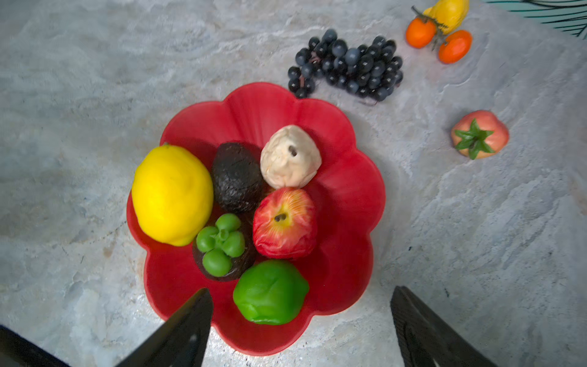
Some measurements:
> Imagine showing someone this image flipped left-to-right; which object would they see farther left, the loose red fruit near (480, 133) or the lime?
the loose red fruit
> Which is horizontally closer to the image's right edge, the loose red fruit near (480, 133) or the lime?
the loose red fruit
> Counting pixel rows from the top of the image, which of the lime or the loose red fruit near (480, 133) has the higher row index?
the lime
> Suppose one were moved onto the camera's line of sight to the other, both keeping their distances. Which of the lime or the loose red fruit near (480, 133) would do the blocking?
the lime
